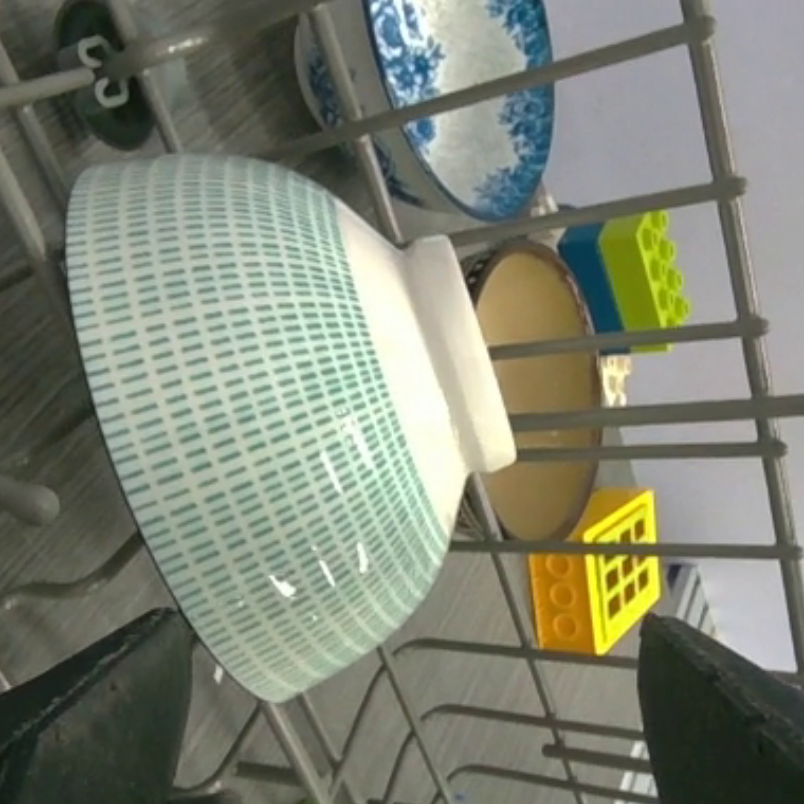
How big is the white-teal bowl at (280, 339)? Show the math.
Physical span ≈ 9.3 cm
Edges: (217, 156), (376, 645)
Apparent span = √((376 - 217)² + (645 - 156)²) = 514 px
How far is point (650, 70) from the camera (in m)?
0.432
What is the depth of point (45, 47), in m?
0.228
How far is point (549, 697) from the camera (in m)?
0.441
